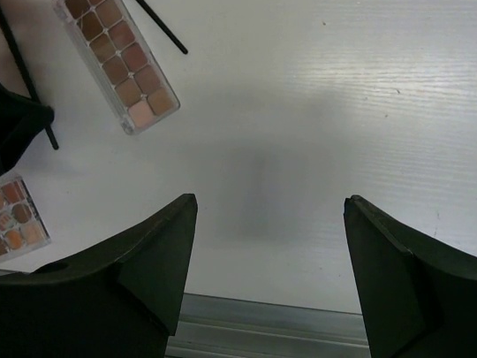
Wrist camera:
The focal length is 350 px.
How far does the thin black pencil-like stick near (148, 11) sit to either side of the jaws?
Left 99 mm.
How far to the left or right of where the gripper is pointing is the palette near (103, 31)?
Left 140 mm.
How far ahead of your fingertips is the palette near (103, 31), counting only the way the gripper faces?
185 mm.
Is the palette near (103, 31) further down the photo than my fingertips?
No.
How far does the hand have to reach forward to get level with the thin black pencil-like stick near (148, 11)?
190 mm.
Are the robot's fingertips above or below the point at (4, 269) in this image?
Above.
